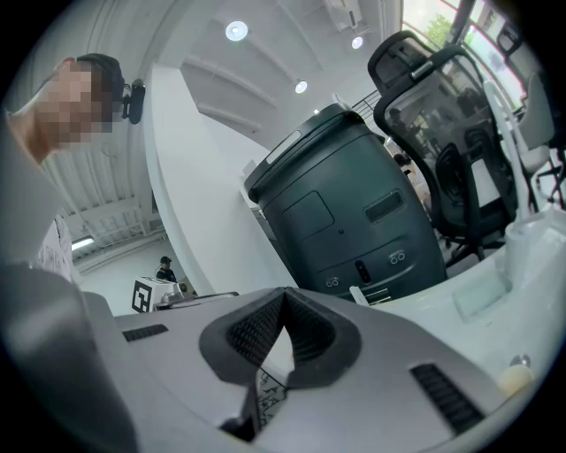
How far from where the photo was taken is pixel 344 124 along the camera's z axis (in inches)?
13.00

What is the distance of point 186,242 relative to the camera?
0.28 metres

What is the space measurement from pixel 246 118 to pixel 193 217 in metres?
5.88

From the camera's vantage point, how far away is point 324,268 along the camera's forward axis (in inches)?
17.53

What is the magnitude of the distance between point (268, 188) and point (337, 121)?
0.32m

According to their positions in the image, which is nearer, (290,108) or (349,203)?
(349,203)

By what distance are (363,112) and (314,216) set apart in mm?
5674

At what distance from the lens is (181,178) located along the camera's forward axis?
0.32 metres

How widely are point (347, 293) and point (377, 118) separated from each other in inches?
25.69

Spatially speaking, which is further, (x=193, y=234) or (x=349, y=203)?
(x=349, y=203)

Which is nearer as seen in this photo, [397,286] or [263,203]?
[397,286]

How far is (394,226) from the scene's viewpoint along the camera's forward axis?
1.059 feet

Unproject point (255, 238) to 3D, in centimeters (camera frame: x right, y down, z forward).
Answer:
(-9.4, 4.4, 42.0)

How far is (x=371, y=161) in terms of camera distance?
0.32 meters

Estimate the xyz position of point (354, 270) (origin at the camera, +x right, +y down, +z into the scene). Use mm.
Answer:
(227, 149, 395)

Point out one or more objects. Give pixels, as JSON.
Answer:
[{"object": "office chair", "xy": [442, 158]}]

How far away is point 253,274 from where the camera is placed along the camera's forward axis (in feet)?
1.16

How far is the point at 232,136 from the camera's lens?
240.4 cm
